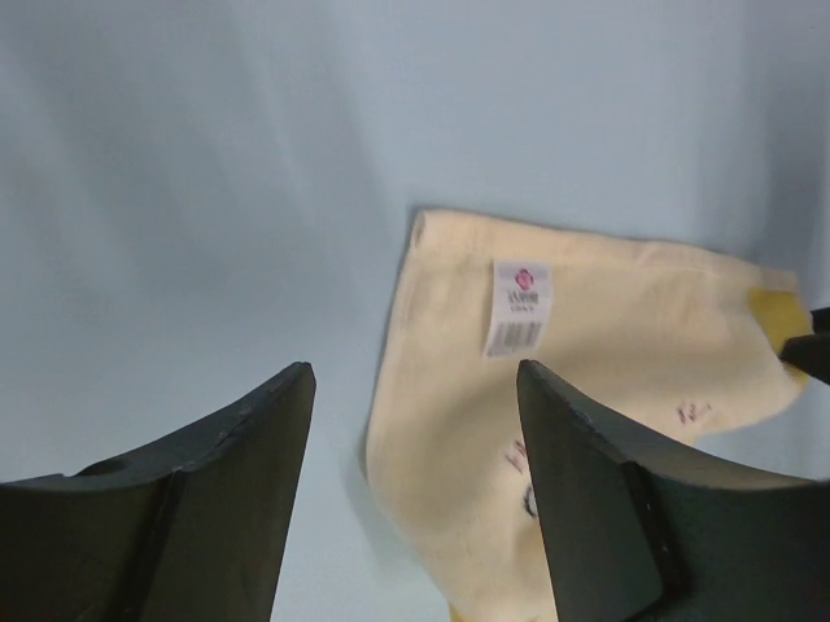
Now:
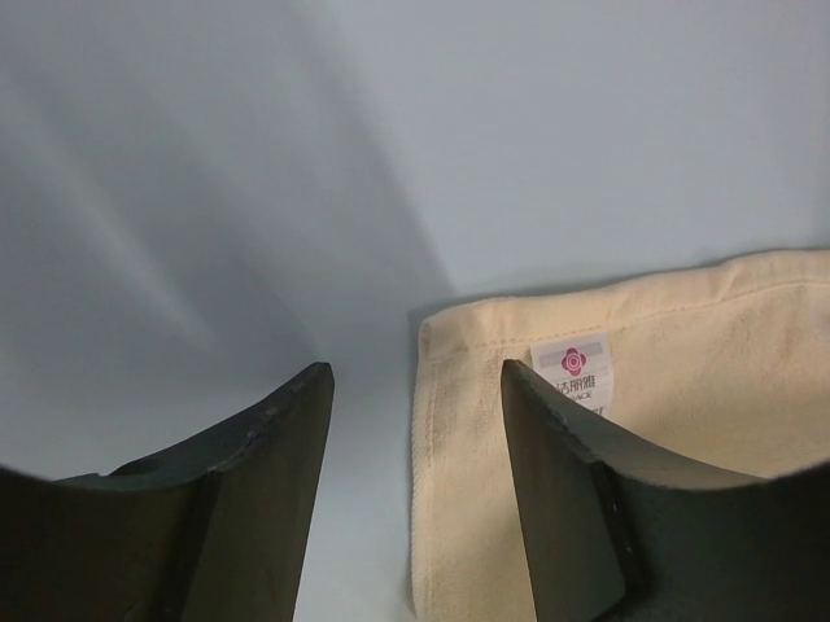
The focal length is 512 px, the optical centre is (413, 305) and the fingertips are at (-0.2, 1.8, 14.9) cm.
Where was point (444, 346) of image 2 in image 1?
[431, 240]
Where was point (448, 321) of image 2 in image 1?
[438, 221]
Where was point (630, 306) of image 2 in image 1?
[572, 250]
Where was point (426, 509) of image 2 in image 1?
[392, 374]
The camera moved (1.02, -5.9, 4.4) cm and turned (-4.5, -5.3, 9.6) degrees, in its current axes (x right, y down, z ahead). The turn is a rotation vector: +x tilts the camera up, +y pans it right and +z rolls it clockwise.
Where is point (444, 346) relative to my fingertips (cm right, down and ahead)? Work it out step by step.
Match in image 1: (431, 240)
Lens distortion: small
With the camera's turn undone = (431, 240) rotated by (4.5, 5.3, -9.6) degrees = (464, 192)
Parallax in y = 192 - 346 = -154 px
Pixels from centre = 192 - 305 = -113 px
Depth = (focal length × move down - pixels from centre × move ahead) / parallax = (512 × (-5.9) - (-113) × 4.4) / (-154) = (-3020.8 - (-497.2)) / (-154) = -2523.6 / (-154) = 16.4 cm
Right of the camera = (x - centre x) × depth / focal length = (444 - 413) × 16.4 / 512 = 1.0 cm
Down from the camera = (y - centre y) × depth / focal length = (346 - 305) × 16.4 / 512 = 1.3 cm
From the fingertips = (right, down, depth) - fingertips = (1.0, 1.3, 16.4) - (-0.2, 1.8, 14.9) = (1.2, -0.5, 1.5) cm
Between the fingers? maybe
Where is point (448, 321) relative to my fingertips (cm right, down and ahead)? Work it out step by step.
Match in image 1: (438, 221)
Lens distortion: small
With the camera's turn undone = (438, 221) rotated by (4.5, 5.3, -9.6) degrees = (468, 171)
Parallax in y = 171 - 321 = -150 px
Pixels from centre = 171 - 305 = -134 px
Depth = (focal length × move down - pixels from centre × move ahead) / parallax = (512 × (-5.9) - (-134) × 4.4) / (-150) = (-3020.8 - (-589.6)) / (-150) = -2431.2 / (-150) = 16.2 cm
Right of the camera = (x - centre x) × depth / focal length = (448 - 413) × 16.2 / 512 = 1.1 cm
Down from the camera = (y - centre y) × depth / focal length = (321 - 305) × 16.2 / 512 = 0.5 cm
From the fingertips = (right, down, depth) - fingertips = (1.1, 0.5, 16.2) - (-0.2, 1.8, 14.9) = (1.3, -1.3, 1.3) cm
Between the fingers? no
